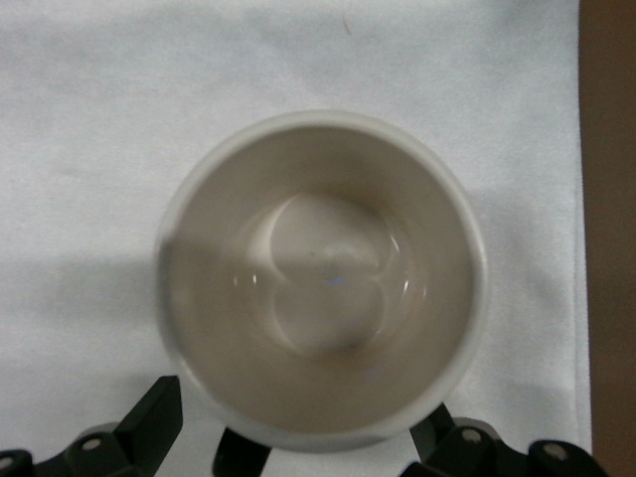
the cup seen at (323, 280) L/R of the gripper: right
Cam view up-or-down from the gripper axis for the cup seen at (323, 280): up
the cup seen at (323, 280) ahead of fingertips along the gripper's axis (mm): 31
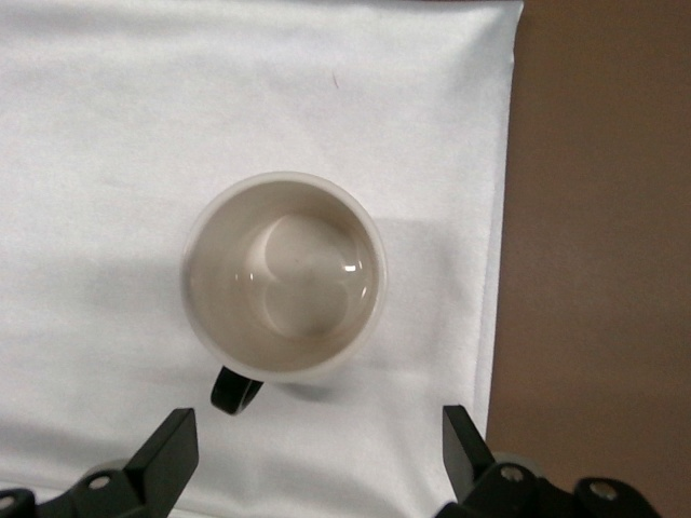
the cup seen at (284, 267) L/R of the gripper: left
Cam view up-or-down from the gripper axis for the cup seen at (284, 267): up
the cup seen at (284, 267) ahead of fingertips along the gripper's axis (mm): 116
